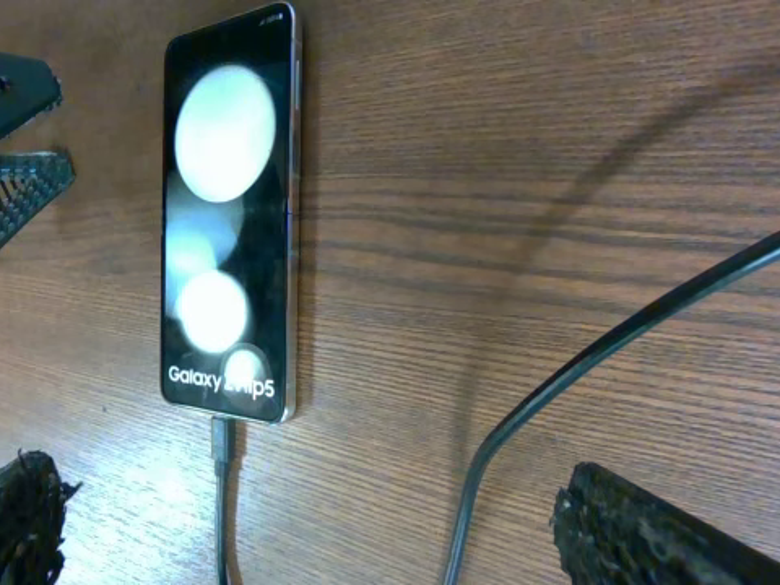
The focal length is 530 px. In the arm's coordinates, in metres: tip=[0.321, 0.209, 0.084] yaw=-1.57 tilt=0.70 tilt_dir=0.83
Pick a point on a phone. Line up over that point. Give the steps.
Phone: at (233, 62)
Going straight down, the gripper lands at: (465, 402)
Offset right in the picture ≈ -0.092 m
Offset up in the picture ≈ 0.131 m
Picture right, in the arm's axes = (cos(yaw), sin(yaw)) = (cos(-1.57), sin(-1.57)) = (0.001, -1.000)
Picture up, in the arm's axes = (-sin(yaw), cos(yaw)) = (1.000, 0.001)
Move = offset right × picture right + offset up × picture up = -0.092 × (0.001, -1.000) + 0.131 × (1.000, 0.001) = (0.131, 0.092) m
New position = tip + move = (0.321, 0.209) + (0.131, 0.092) = (0.452, 0.301) m
Length of the move = √(0.131² + 0.092²) = 0.160 m
Lined up before moving (within 0.02 m)? 0.160 ≥ 0.02, so no
